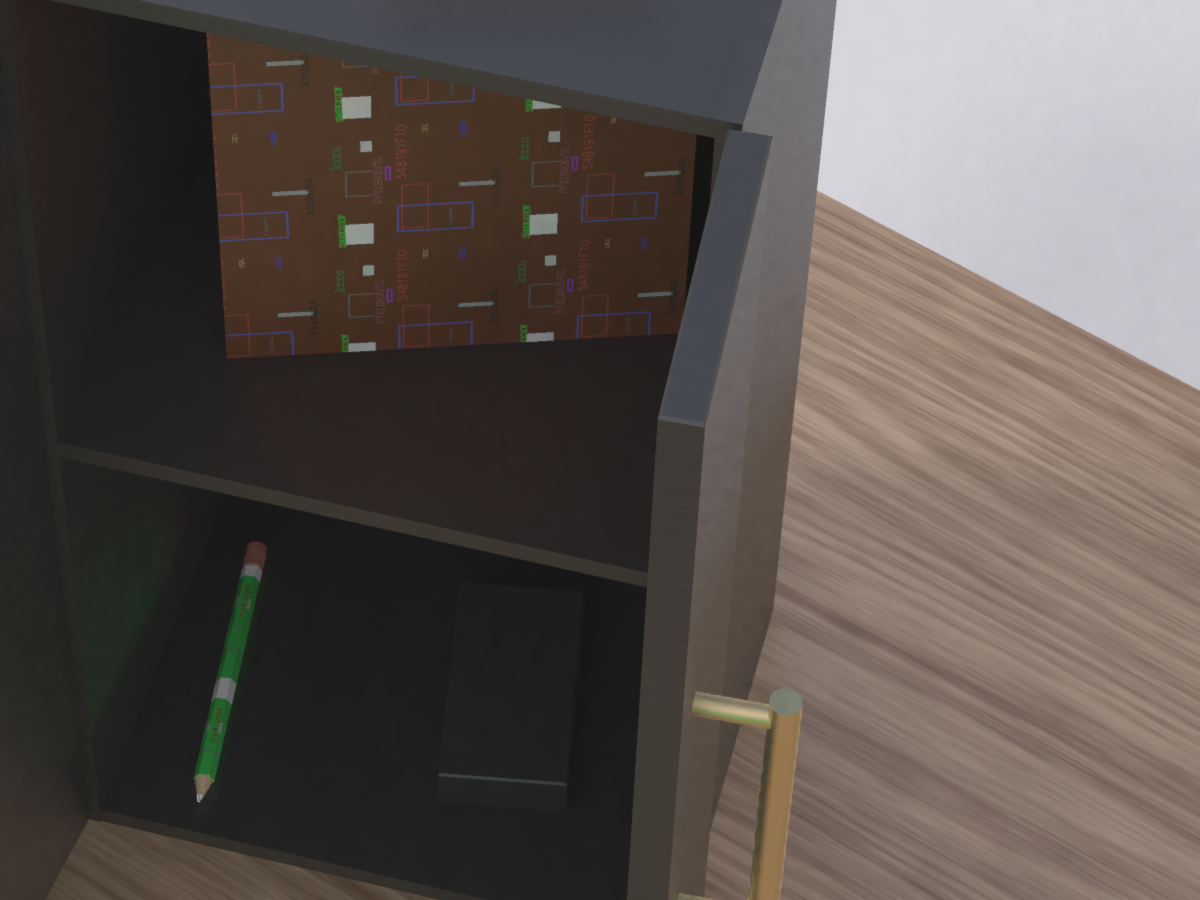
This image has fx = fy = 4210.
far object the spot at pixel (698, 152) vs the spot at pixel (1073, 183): spot at pixel (1073, 183)
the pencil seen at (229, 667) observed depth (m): 1.74
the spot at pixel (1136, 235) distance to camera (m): 2.85
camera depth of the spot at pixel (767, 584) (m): 1.73
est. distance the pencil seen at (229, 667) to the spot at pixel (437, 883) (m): 0.13
